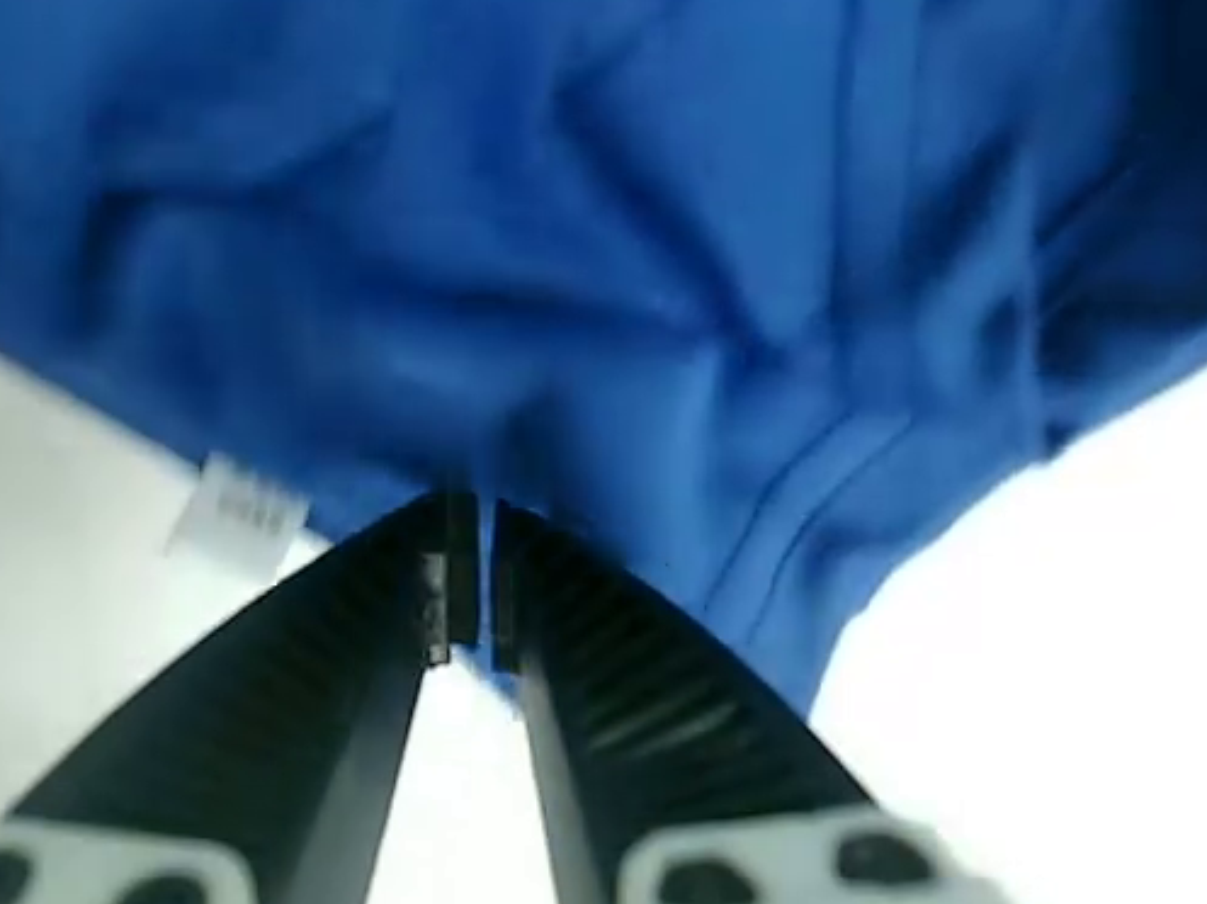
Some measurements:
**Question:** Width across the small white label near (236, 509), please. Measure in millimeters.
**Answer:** 16 millimeters or so.

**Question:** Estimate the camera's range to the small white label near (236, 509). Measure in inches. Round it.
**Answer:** 6 inches, roughly.

